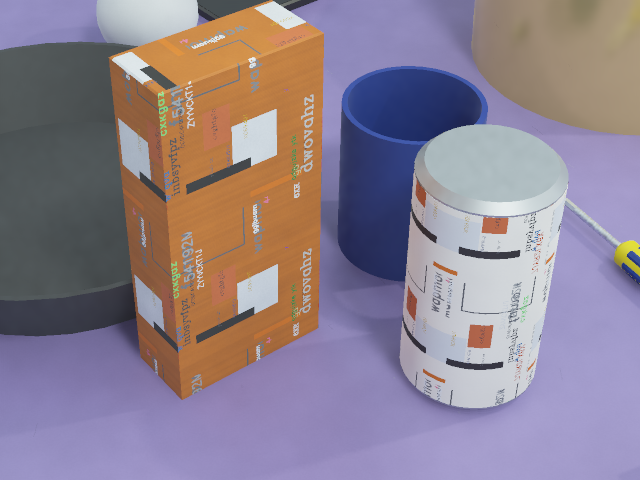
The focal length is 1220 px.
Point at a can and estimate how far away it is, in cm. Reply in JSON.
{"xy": [480, 263], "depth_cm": 51.4}
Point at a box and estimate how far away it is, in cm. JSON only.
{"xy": [222, 190], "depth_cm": 52.0}
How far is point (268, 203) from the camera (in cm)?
54.3
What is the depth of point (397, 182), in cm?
60.7
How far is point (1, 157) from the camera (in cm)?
72.3
